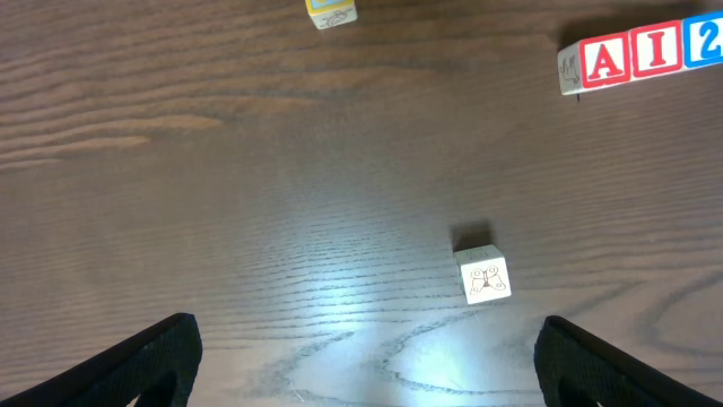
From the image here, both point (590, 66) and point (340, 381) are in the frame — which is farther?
point (340, 381)

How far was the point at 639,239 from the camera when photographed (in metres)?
0.269

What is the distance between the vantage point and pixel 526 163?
0.265m

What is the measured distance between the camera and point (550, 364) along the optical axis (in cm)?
8.8

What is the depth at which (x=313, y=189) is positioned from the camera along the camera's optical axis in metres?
0.278

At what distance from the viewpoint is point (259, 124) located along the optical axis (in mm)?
273

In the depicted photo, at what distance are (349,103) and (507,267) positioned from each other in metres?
0.171

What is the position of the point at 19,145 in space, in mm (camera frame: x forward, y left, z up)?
(288, 274, 47)

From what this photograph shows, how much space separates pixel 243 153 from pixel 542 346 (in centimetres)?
24.2

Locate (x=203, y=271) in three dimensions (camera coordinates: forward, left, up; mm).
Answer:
(295, 130, -55)

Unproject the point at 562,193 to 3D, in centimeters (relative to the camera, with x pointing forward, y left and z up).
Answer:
(26.7, -14.4, 0.7)

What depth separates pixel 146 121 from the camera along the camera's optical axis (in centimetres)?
27.9

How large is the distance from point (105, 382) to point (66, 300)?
326 mm

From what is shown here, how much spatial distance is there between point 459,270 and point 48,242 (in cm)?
33.2

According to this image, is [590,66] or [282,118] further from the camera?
[282,118]

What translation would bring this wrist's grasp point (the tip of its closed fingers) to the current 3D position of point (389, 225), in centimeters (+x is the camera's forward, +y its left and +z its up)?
(18.4, -1.9, 1.7)

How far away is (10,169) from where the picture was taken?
29.2 cm

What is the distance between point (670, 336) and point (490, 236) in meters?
0.160

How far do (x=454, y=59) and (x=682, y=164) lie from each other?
179 mm

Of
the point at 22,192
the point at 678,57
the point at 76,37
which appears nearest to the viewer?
the point at 678,57

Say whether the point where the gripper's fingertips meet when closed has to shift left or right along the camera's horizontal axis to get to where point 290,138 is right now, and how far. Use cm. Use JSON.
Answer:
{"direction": "left", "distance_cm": 5.4}

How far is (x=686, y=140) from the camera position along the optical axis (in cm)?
25.6

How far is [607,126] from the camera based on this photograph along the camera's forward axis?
0.844 feet

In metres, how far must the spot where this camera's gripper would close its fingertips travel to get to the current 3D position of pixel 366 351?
0.220

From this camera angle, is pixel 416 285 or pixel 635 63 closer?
pixel 635 63

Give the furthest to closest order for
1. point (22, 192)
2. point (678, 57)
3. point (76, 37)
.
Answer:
1. point (22, 192)
2. point (76, 37)
3. point (678, 57)

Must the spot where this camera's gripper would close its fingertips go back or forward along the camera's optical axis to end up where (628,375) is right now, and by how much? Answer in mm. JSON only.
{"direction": "back", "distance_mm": 31}
